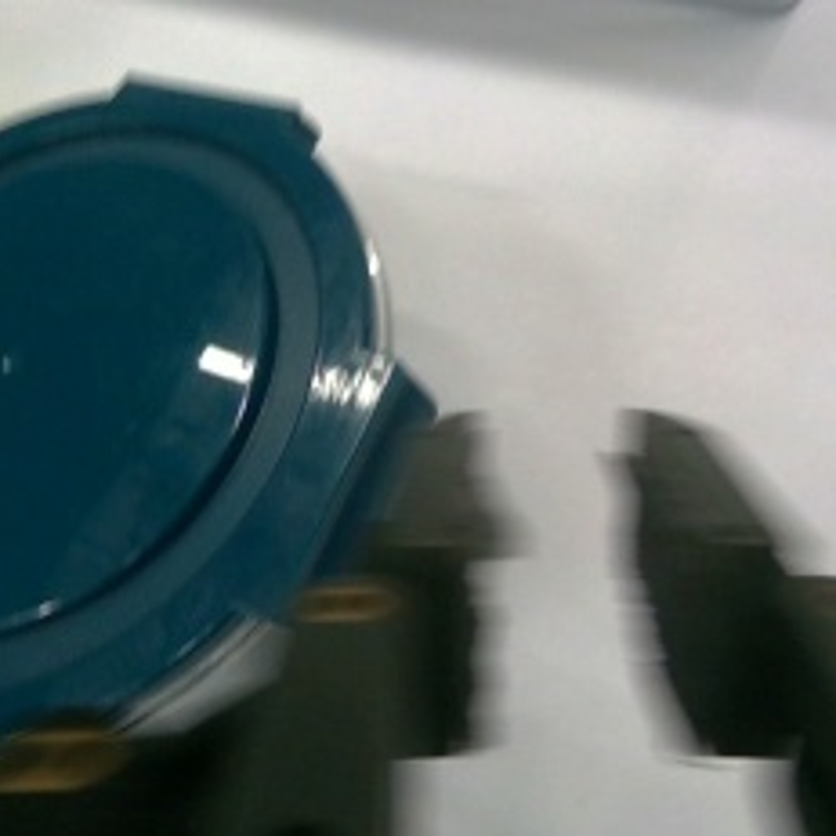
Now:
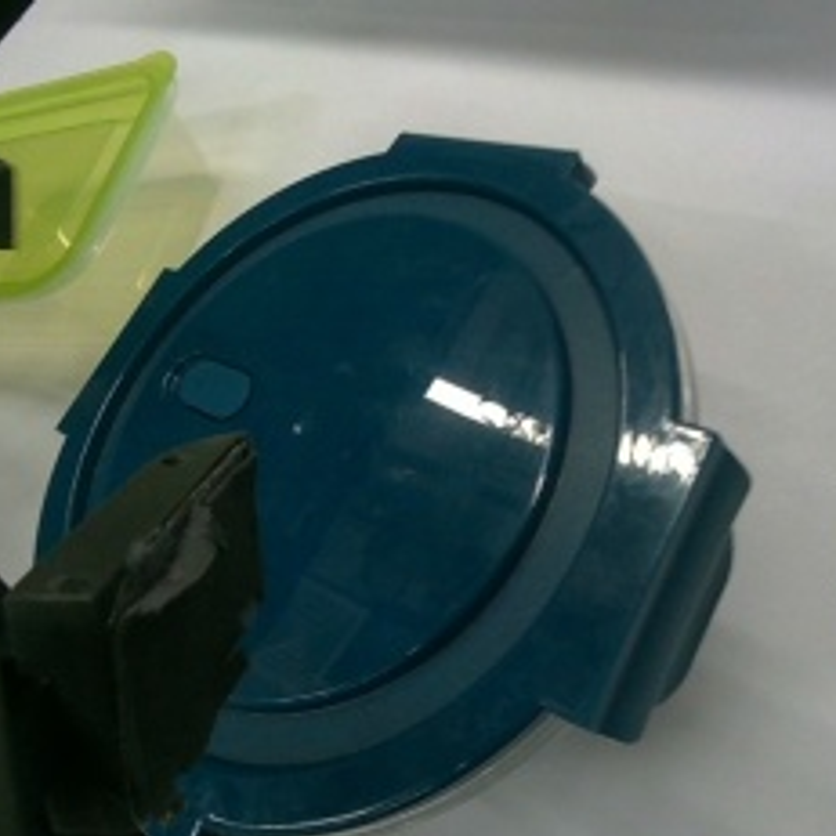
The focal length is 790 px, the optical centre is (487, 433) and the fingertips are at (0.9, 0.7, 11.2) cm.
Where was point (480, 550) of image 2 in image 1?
[182, 475]
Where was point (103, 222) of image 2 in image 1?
out of view
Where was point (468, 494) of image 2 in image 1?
[173, 424]
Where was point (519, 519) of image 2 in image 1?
[220, 446]
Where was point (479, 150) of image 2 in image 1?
[204, 103]
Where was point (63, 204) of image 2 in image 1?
out of view
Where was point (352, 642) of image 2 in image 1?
[56, 566]
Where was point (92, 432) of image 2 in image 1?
out of view
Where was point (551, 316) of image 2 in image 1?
[264, 261]
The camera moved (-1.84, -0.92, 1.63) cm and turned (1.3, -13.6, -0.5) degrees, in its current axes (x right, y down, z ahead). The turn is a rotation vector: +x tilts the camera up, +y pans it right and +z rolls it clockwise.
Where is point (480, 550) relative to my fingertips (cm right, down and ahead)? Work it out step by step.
Same point in image 1: (182, 475)
Lens distortion: small
Corrected for the turn = (182, 475) rotated by (-1.3, 13.6, 0.5) degrees = (382, 488)
Parallax in x = 382 − 480 = -98 px
Pixels from centre = 382 − 487 = -105 px
Depth = (focal length × move right − pixels from centre × move ahead) ÷ parallax = (790 × (-1.84) − (-105) × 1.63) ÷ (-98) = (-1453.6 − (-171.15)) ÷ (-98) = -1282.45 ÷ (-98) = 13.1 cm
Right of the camera = (x − centre x) × depth ÷ focal length = (480 − 487) × 13.1 ÷ 790 = -0.1 cm
Down from the camera = (y − centre y) × depth ÷ focal length = (550 − 433) × 13.1 ÷ 790 = 1.9 cm
From the fingertips = (right, down, depth) − fingertips = (-0.1, 1.9, 13.1) − (0.9, 0.7, 11.2) = (-1.0, 1.2, 1.9) cm
If I closed now, would that point be between the fingertips? no
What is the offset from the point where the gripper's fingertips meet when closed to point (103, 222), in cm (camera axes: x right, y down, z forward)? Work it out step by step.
Same point in image 1: out of view, so can't triangulate
Depth ≈ 27.0 cm
Right of the camera = (x − centre x) × depth ÷ focal length = (103 − 487) × 27.0 ÷ 790 = -13.1 cm
Down from the camera = (y − centre y) × depth ÷ focal length = (222 − 433) × 27.0 ÷ 790 = -7.2 cm
From the fingertips = (right, down, depth) − fingertips = (-13.1, -7.2, 27.0) − (0.9, 0.7, 11.2) = (-14.0, -7.9, 15.8) cm
If I closed now, would that point be between the fingertips? no
